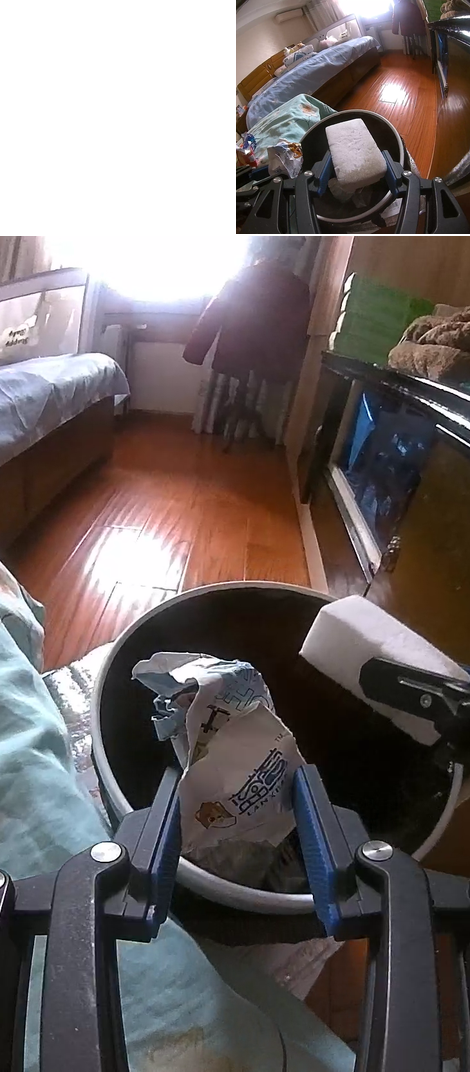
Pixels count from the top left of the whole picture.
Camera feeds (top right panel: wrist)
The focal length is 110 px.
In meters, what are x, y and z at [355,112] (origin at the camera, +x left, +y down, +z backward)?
(-0.004, -0.008, -0.214)

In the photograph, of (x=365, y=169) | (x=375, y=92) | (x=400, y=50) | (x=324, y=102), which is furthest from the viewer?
(x=400, y=50)

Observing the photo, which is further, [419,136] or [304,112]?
[419,136]

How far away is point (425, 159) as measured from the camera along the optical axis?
485 mm

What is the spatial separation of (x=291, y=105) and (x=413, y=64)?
1.637 metres

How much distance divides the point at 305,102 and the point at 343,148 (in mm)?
290

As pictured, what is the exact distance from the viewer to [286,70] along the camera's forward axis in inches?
67.48

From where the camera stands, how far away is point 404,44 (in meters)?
1.586

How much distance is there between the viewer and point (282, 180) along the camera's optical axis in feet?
0.204

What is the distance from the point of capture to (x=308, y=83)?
71.3cm

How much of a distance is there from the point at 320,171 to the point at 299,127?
220 mm

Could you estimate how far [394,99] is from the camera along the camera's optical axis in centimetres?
91.7

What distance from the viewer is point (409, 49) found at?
63.08 inches

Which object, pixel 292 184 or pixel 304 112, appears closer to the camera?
pixel 292 184

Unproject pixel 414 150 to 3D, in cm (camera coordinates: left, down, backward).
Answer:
(-35.6, 18.6, -55.2)

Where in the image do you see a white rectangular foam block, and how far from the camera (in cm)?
[354,149], 10.4 cm

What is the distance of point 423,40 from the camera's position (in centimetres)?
133.5

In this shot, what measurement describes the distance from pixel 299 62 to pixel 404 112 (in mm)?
1658
